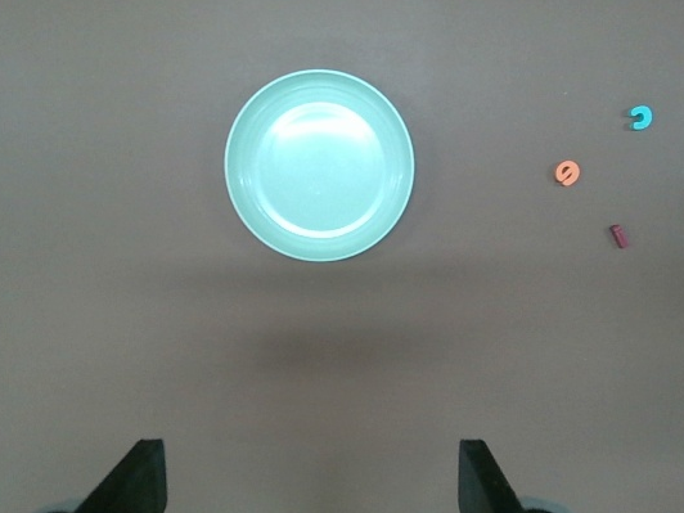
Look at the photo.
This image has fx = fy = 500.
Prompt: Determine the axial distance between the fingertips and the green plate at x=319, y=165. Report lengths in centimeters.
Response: around 38.4 centimetres

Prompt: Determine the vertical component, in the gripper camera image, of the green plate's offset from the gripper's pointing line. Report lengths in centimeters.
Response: up 13.2 centimetres

